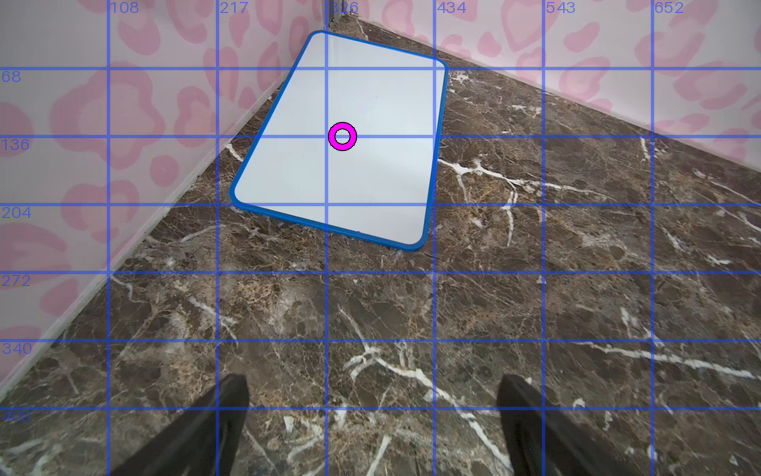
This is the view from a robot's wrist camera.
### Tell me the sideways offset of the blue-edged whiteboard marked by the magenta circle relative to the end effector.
left by 3.5 cm

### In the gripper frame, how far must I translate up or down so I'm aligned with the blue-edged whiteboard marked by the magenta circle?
up by 4.5 cm

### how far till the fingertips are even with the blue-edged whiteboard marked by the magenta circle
27.7 cm

